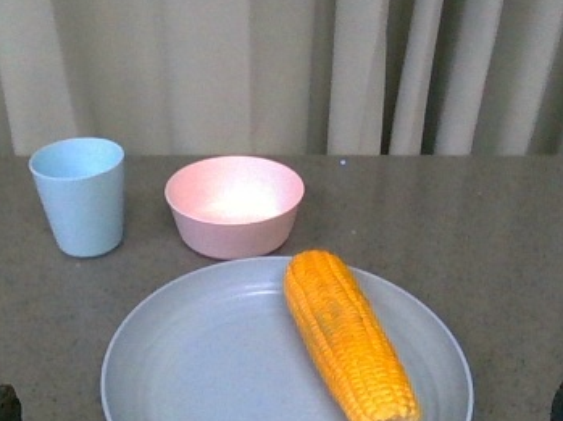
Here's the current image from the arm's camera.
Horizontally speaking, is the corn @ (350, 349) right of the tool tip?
Yep
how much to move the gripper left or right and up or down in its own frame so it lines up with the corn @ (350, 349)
Right 6.2 centimeters, down 16.9 centimeters
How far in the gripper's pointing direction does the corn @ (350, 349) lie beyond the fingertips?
22.7 centimeters
